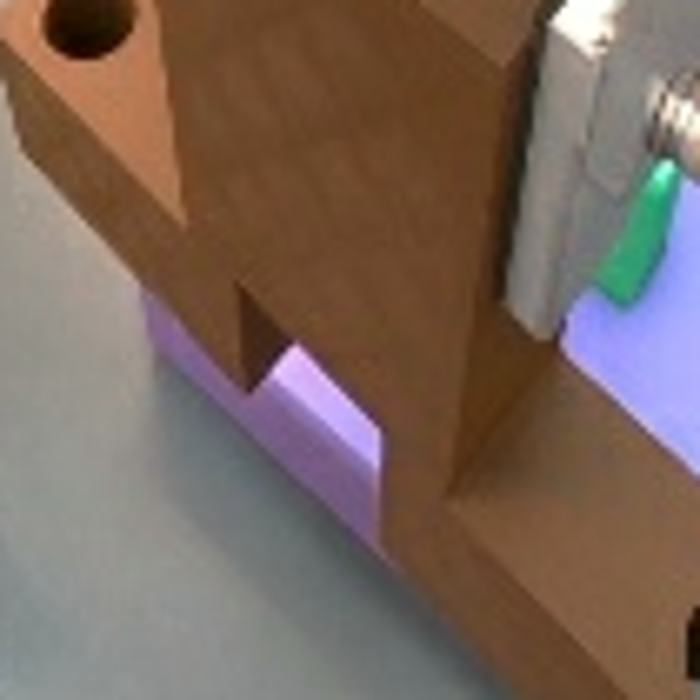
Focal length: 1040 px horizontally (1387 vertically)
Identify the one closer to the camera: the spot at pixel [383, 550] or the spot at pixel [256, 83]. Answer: the spot at pixel [256, 83]
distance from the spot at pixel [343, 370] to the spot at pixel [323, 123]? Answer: approx. 4 centimetres
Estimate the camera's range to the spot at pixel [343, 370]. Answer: approx. 16 centimetres
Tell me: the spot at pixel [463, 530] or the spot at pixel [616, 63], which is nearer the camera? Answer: the spot at pixel [616, 63]
